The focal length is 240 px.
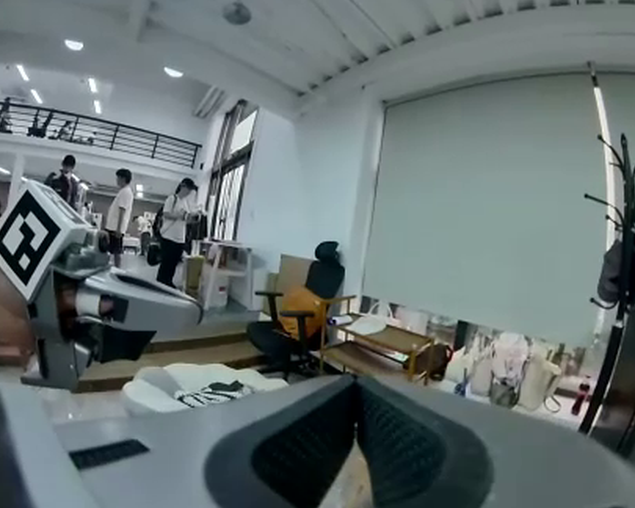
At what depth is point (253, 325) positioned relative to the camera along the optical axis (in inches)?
76.94

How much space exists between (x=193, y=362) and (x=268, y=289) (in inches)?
49.31

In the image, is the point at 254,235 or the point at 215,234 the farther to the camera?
the point at 215,234

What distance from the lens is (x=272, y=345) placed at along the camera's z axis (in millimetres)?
1608

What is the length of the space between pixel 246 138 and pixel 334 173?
12.781ft

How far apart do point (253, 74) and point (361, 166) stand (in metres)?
1.756

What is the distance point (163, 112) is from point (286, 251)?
7.624 meters

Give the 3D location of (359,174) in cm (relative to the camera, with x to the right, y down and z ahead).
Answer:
(35.7, -69.8, 199.0)

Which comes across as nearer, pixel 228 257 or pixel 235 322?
pixel 235 322

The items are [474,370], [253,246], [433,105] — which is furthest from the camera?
[253,246]

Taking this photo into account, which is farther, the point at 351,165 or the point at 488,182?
the point at 351,165

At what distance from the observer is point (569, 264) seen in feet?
2.951

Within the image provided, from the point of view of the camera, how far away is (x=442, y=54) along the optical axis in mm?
1339

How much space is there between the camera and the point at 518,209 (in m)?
1.163

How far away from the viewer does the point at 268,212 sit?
3.167 m

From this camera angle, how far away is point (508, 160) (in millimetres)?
1215

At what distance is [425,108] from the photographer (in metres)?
1.739

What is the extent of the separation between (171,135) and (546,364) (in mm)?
9678

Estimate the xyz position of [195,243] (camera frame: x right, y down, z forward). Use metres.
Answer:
(-3.264, -0.275, 6.145)

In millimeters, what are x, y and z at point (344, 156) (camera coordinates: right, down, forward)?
(234, -936, 2155)

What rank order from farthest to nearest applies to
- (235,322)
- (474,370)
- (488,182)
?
(235,322)
(488,182)
(474,370)

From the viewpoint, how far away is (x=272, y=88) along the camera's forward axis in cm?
253.3

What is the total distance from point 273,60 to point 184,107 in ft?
22.682
